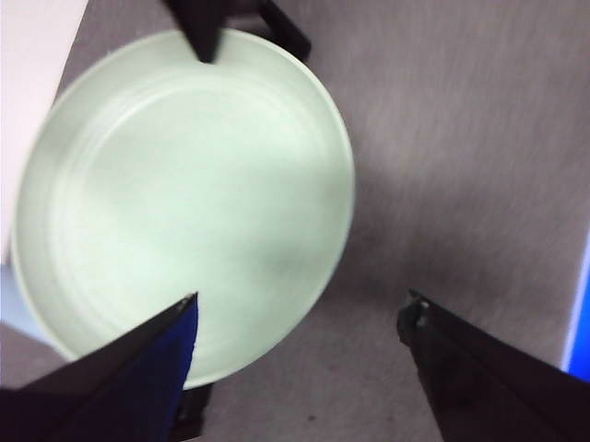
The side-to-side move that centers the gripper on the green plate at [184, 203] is 0.073 m left.
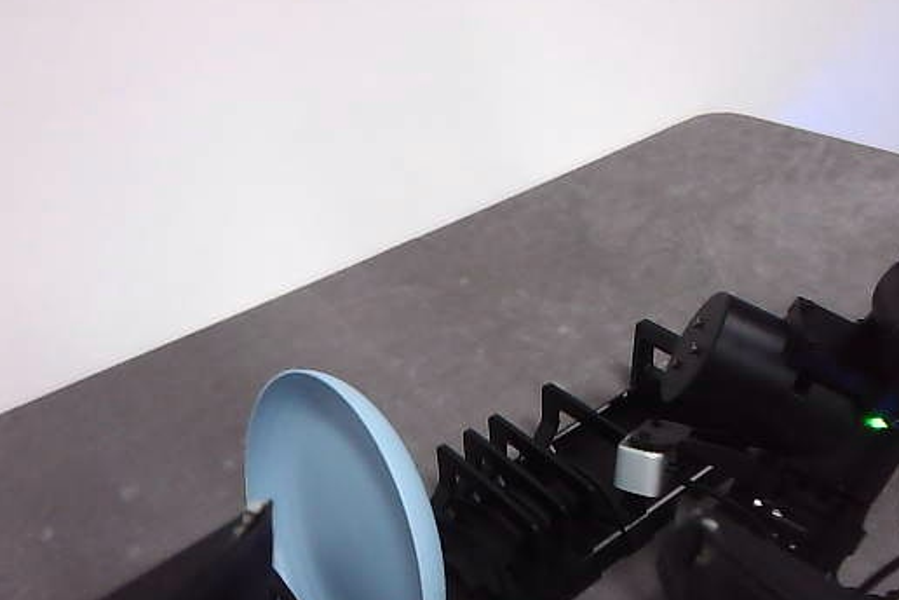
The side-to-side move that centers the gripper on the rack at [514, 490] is 0.026 m right.
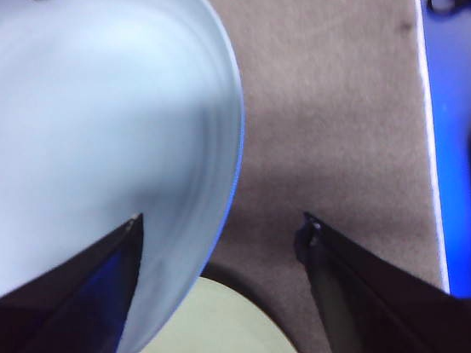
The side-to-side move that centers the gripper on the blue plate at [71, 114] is 0.086 m left.
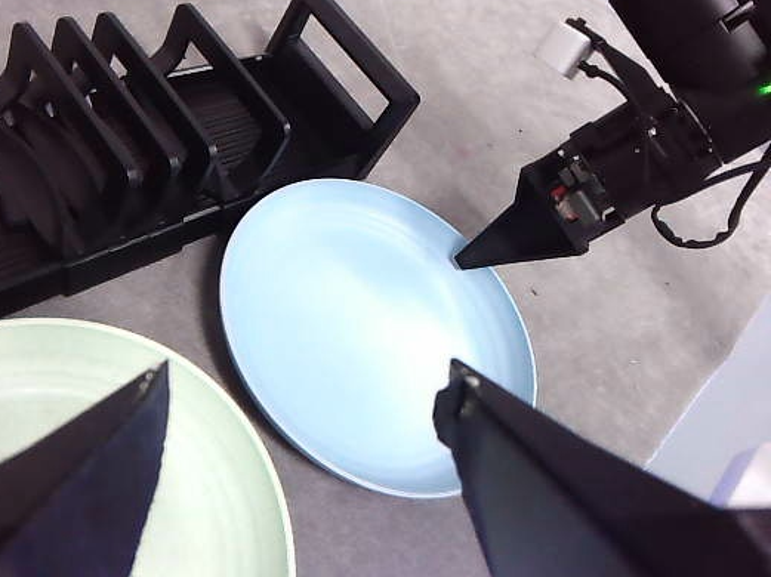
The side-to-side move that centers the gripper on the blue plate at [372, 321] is 0.037 m right.
